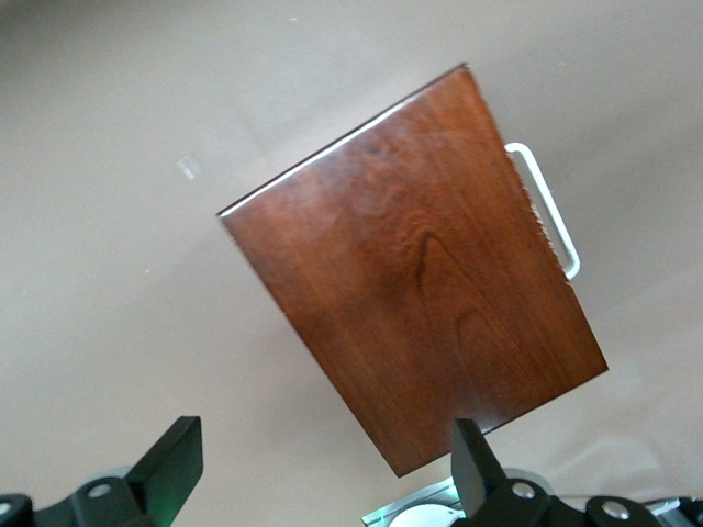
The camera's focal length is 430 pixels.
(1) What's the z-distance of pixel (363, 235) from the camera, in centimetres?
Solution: 39.3
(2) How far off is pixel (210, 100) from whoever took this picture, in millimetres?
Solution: 548
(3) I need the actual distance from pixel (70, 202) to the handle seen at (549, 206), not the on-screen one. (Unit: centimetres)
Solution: 61.7
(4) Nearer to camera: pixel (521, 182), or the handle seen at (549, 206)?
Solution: pixel (521, 182)
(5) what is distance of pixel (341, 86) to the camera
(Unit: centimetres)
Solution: 54.9
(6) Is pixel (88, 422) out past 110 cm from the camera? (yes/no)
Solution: No.
